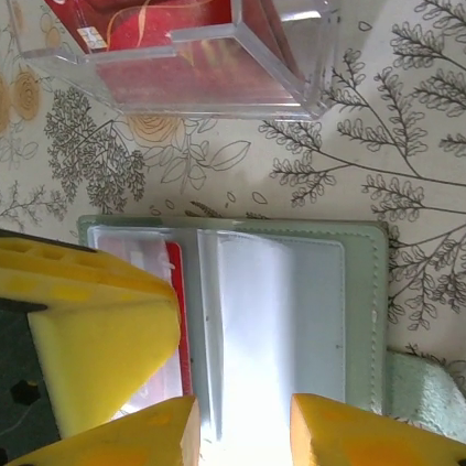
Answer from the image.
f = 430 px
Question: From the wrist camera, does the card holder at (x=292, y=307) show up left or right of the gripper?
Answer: right

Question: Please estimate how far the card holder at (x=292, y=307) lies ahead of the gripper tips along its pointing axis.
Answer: about 5.8 cm

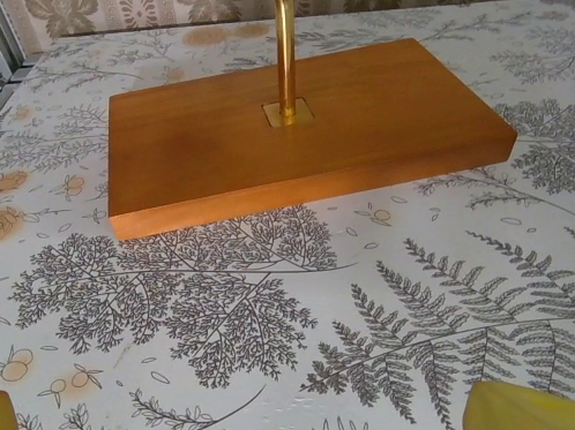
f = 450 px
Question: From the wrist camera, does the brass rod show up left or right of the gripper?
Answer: right

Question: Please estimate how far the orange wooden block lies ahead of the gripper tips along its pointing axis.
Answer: about 18.2 cm

